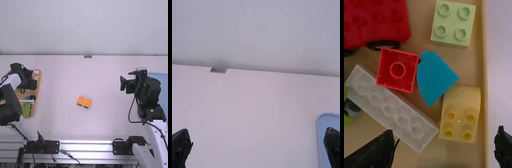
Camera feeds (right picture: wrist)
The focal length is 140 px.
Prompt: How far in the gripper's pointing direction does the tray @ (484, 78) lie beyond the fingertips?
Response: 5.4 centimeters

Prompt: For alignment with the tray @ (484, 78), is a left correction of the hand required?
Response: no

